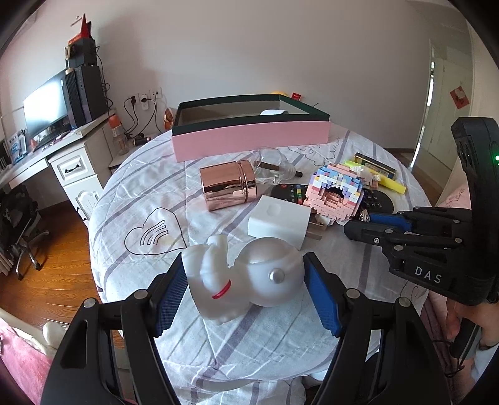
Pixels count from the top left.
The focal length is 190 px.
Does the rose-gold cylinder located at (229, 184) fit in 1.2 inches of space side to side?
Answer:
no
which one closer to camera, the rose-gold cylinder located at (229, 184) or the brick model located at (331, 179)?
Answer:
I'd say the brick model.
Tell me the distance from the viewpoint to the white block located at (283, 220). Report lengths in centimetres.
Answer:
16.1 centimetres from the camera.
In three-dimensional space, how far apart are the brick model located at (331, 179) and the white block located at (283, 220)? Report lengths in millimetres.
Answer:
My estimate is 56 millimetres.
